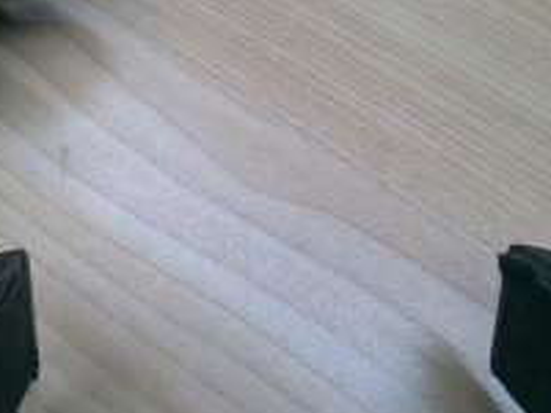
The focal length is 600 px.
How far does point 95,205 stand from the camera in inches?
4.85

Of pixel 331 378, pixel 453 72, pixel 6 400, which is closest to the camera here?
pixel 6 400

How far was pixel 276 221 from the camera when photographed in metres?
0.12

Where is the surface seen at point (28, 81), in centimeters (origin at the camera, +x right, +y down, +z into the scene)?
(-5.9, -3.0, 14.0)

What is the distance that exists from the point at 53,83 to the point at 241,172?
0.05 metres

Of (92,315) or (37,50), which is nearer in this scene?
(92,315)

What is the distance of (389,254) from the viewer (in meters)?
0.12

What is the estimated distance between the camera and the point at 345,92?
0.479ft

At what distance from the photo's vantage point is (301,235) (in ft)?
0.41

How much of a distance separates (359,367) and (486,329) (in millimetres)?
26

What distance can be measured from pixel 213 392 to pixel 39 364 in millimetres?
32

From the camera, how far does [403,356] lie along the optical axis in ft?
0.37

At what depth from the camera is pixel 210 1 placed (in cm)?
16.0

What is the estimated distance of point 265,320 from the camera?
0.371ft

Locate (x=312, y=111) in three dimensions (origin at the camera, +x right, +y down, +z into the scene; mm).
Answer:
(8, -22, 142)

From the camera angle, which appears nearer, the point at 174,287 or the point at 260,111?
the point at 174,287

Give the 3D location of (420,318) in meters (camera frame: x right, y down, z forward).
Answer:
(0.027, 0.021, 0.117)

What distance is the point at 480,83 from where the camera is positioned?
15.1 centimetres

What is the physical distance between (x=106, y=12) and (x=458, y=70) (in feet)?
0.29

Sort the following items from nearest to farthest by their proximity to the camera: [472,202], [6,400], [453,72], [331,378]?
[6,400] < [331,378] < [472,202] < [453,72]

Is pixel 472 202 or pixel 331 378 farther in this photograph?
pixel 472 202

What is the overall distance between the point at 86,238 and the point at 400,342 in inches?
2.56
